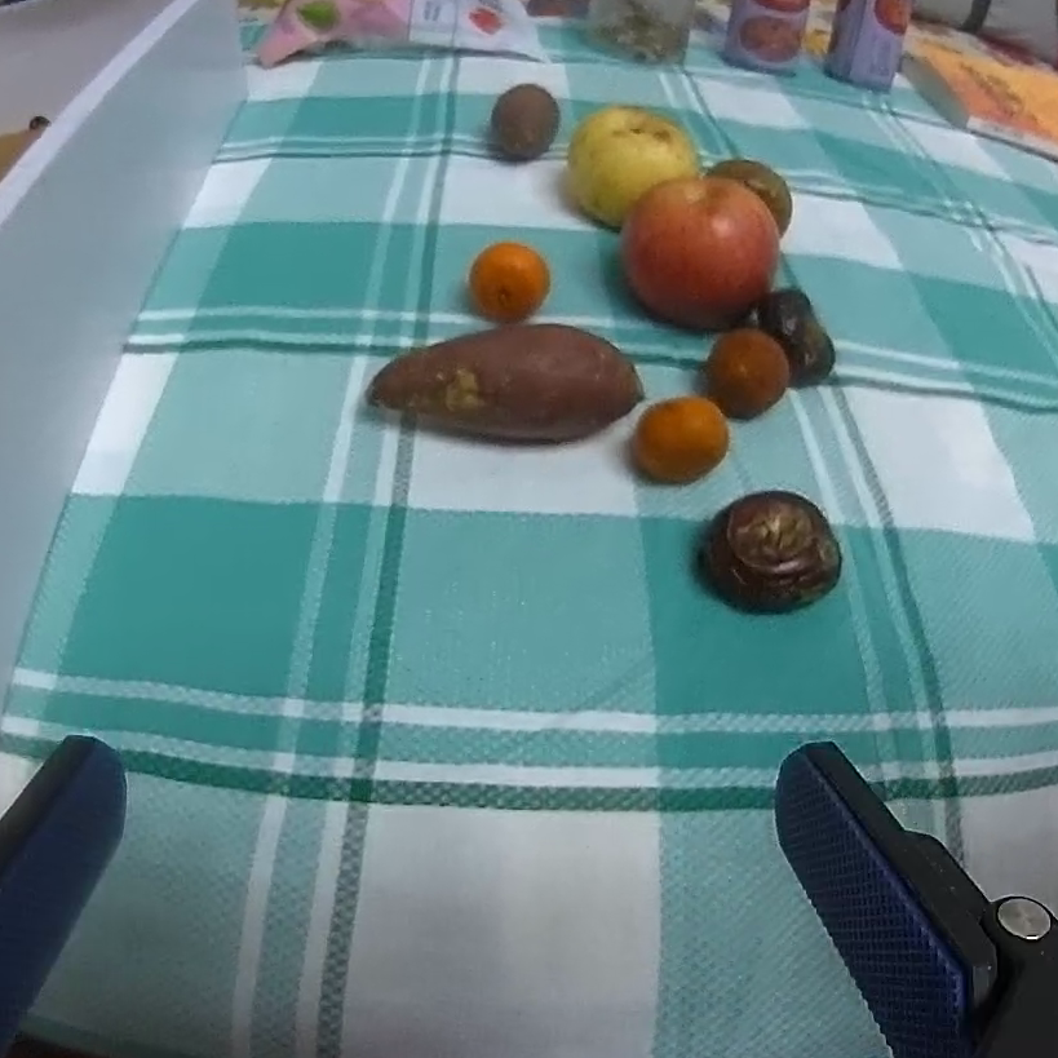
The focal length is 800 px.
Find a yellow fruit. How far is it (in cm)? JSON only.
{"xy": [623, 150], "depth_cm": 33.7}
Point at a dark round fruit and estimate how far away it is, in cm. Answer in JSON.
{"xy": [766, 553], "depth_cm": 22.4}
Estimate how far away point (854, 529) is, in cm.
25.3
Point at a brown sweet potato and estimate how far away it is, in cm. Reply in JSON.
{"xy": [544, 384], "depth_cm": 25.6}
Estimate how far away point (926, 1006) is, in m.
0.06
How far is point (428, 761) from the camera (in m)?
0.21
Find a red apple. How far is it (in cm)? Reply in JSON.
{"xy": [702, 238], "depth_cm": 28.5}
